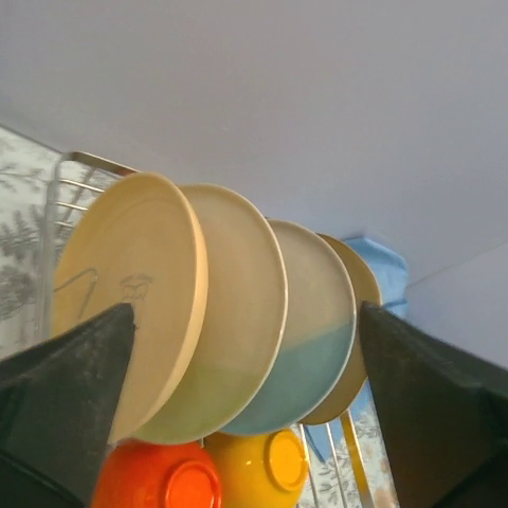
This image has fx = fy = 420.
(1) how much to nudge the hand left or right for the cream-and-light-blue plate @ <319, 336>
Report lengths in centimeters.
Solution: 5.9 right
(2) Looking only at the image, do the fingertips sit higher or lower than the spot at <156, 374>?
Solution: higher
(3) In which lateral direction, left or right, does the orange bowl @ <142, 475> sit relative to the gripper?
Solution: left
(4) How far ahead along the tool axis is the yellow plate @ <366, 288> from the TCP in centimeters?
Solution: 14.4
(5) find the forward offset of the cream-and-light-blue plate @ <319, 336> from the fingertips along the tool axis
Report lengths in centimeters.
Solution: 9.3
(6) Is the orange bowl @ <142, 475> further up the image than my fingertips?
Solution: no
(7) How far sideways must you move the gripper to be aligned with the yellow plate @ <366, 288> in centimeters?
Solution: 10.8 right
